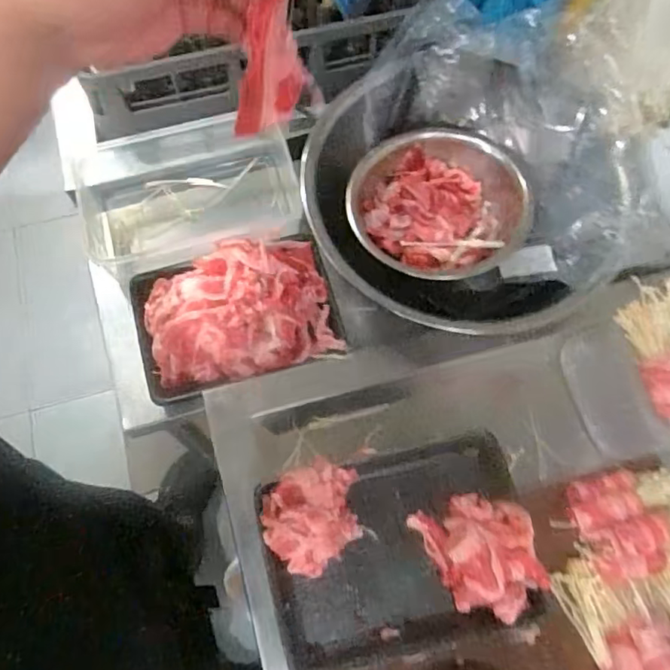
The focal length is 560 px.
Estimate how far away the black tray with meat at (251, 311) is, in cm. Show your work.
Edges: (138, 340), (329, 287)
True size ≈ 22.1 cm
Apparent size = √((329 − 138)² + (340 − 287)²) = 198 px
Distance = focal length × true size / apparent size = 560 × 22.1 / 198 = 62.5 cm
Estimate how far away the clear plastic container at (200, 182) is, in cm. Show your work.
Edges: (80, 212), (293, 162)
True size ≈ 27.0 cm
Apparent size = √((293 − 80)² + (212 − 162)²) = 219 px
Distance = focal length × true size / apparent size = 560 × 27.0 / 219 = 69.0 cm
